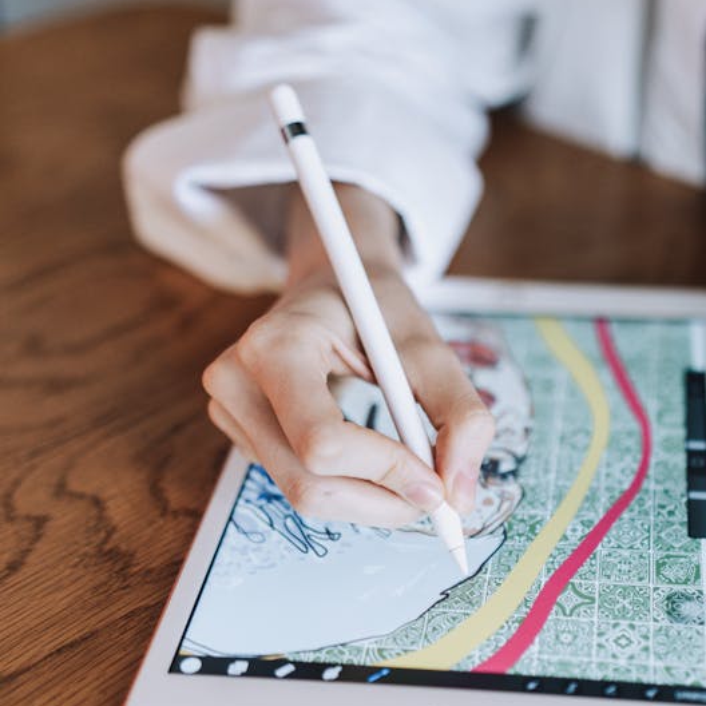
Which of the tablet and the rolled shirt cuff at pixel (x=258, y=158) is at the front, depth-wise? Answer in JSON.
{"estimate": "tablet"}

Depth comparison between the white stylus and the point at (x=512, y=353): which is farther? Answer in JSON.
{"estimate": "point at (x=512, y=353)"}

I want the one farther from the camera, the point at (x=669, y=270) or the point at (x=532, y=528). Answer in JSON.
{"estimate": "point at (x=669, y=270)"}

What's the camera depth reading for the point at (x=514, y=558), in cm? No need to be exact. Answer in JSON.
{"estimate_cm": 57}

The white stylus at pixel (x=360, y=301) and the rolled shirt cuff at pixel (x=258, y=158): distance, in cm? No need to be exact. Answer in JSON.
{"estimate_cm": 14}

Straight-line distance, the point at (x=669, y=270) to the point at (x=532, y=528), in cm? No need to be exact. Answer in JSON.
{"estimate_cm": 18}

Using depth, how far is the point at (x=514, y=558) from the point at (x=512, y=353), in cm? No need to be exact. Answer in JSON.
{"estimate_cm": 11}

